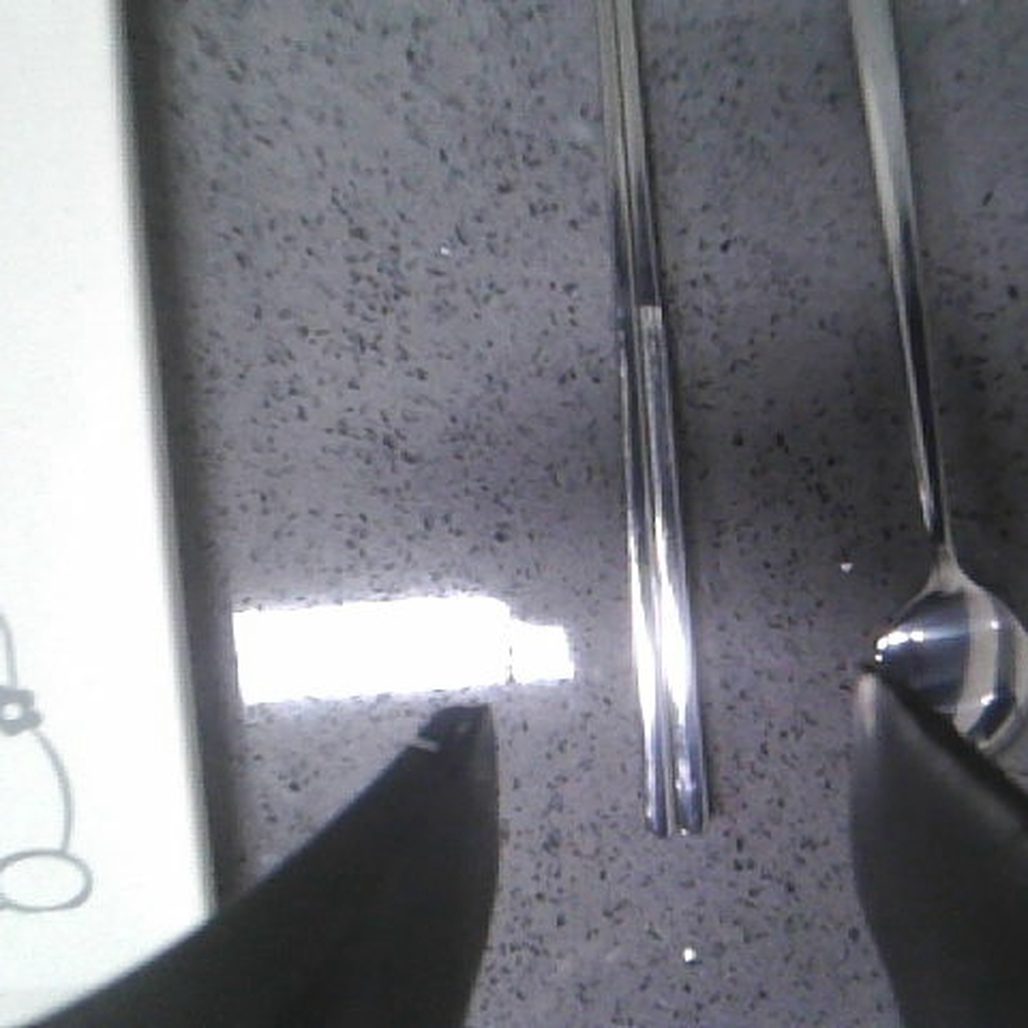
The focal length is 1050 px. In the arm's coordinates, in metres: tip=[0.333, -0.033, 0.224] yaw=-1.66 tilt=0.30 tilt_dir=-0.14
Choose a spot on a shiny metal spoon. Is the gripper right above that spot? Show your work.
Shiny metal spoon: pixel (956, 643)
Going straight down, the gripper lands at: (675, 607)
Error right in the image ~ 0.062 m
Error up in the image ~ -0.011 m
Image right, in the arm's axes = (cos(yaw), sin(yaw)) = (cos(-1.66), sin(-1.66)) = (-0.089, -0.996)
Image up, in the arm's axes = (-sin(yaw), cos(yaw)) = (0.996, -0.089)
Move = error right * image right + error up * image up = 0.062 * (-0.089, -0.996) + (-0.011) * (0.996, -0.089) = (-0.016, -0.061) m
New position = tip + move = (0.333, -0.033) + (-0.016, -0.061) = (0.317, -0.094) m
Length of the move = sqrt((-0.016)**2 + (-0.061)**2) = 0.063 m
Lined up (within 0.02 m)? 0.063 >= 0.02, so no
